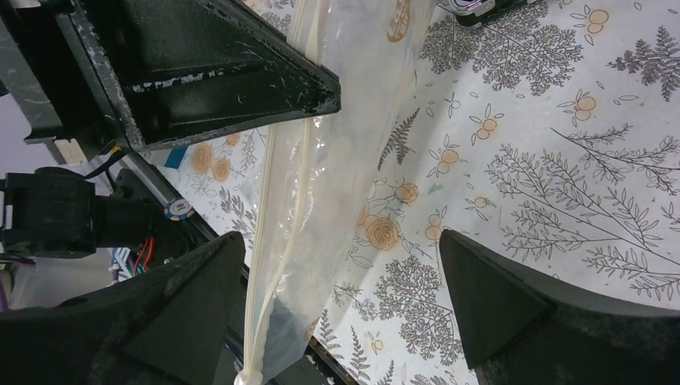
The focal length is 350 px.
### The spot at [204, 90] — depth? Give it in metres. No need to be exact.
The spot at [204, 90] sits about 0.14 m away.

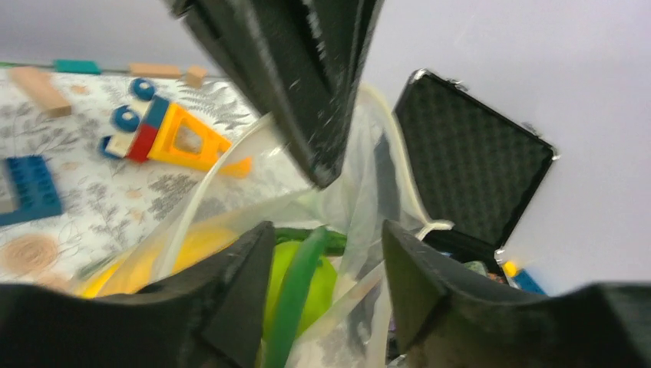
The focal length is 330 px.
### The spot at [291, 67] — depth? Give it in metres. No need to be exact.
The spot at [291, 67] sits about 0.11 m away.

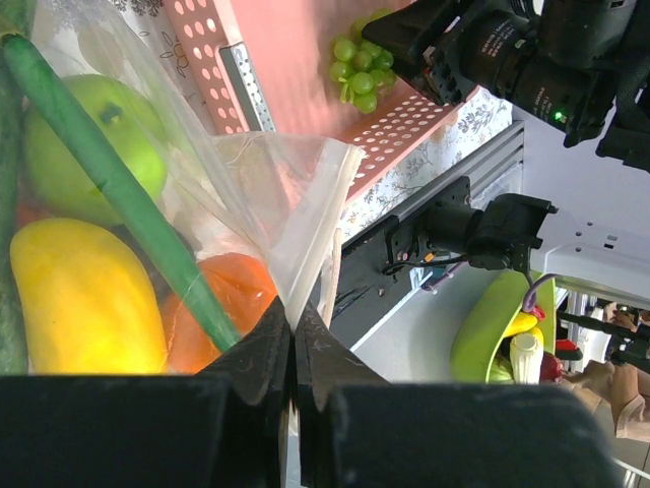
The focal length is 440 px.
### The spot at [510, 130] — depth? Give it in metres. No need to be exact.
The spot at [510, 130] sits about 0.76 m away.

